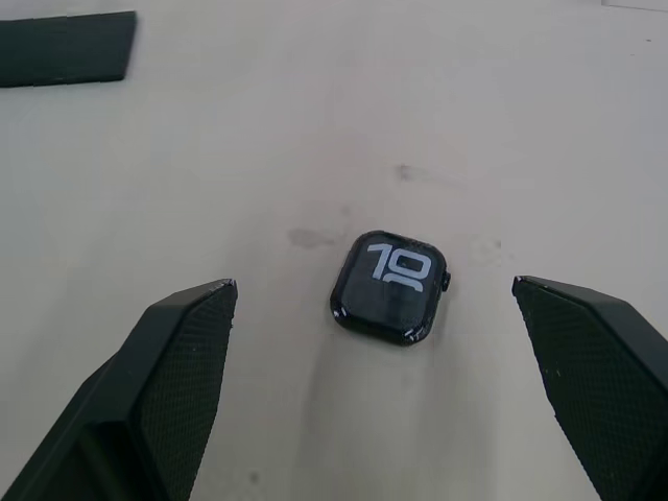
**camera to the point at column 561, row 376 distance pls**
3.3 in

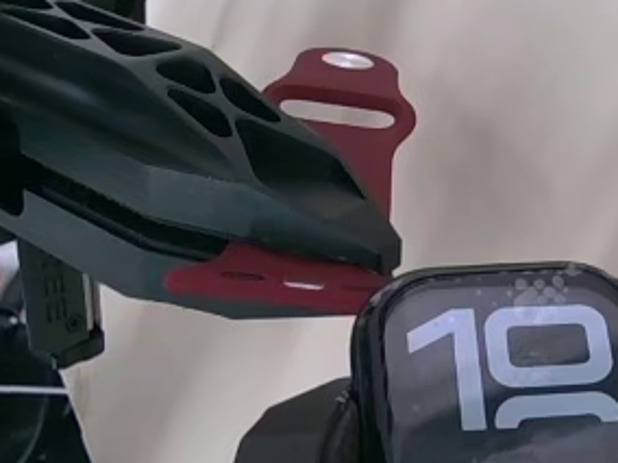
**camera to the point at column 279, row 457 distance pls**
3.1 in

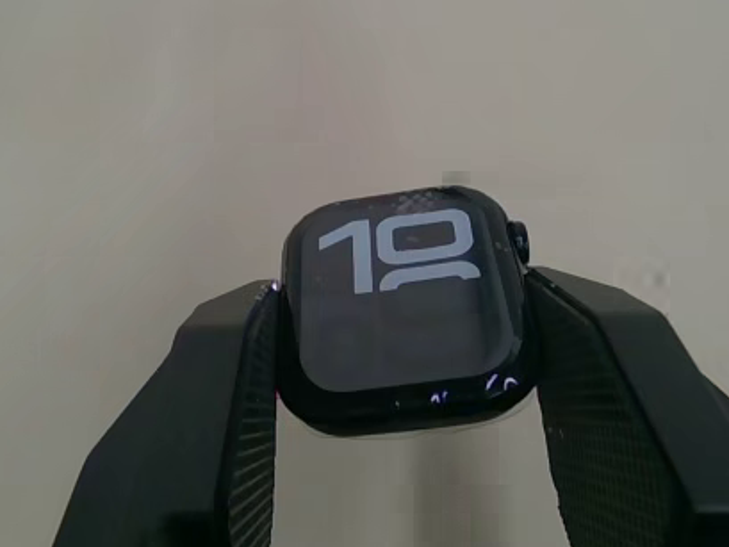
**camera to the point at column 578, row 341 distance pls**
3.2 in

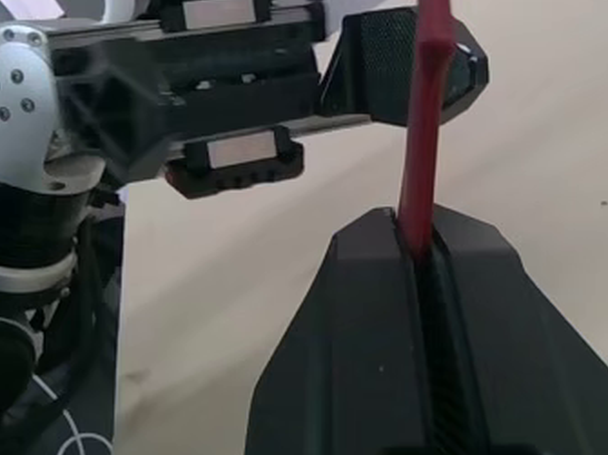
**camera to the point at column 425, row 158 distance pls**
3.1 in

